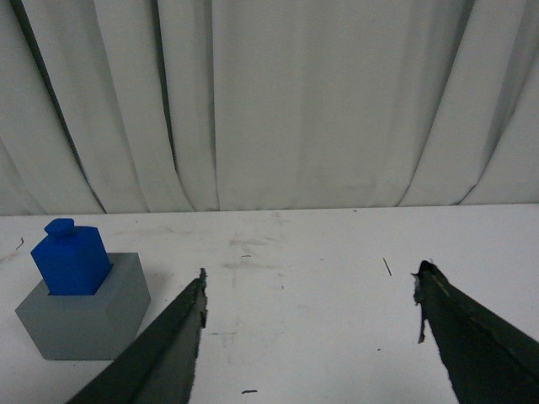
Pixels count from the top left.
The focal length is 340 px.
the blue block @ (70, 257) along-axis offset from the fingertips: 0.17 m.
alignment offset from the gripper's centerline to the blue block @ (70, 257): Left: 0.19 m, down: 0.13 m.
